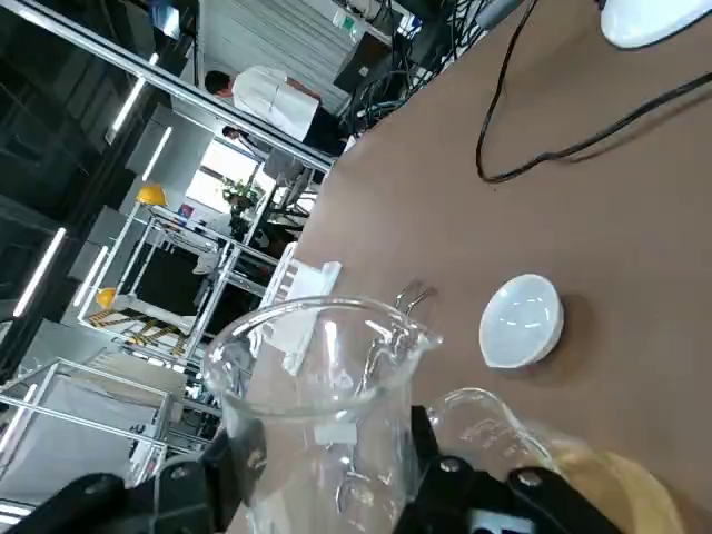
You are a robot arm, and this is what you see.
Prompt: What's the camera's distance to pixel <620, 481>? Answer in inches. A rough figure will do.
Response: 7 in.

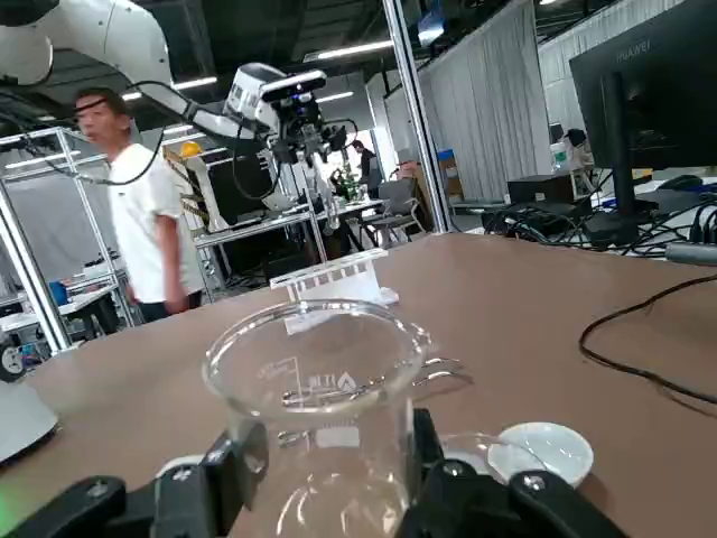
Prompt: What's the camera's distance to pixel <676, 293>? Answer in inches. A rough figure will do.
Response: 22 in.

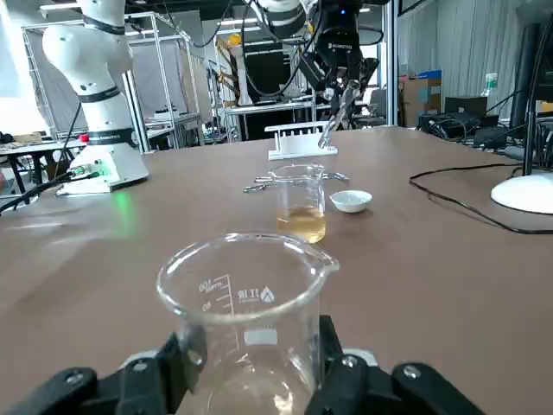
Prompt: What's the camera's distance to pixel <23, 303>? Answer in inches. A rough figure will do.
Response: 15 in.

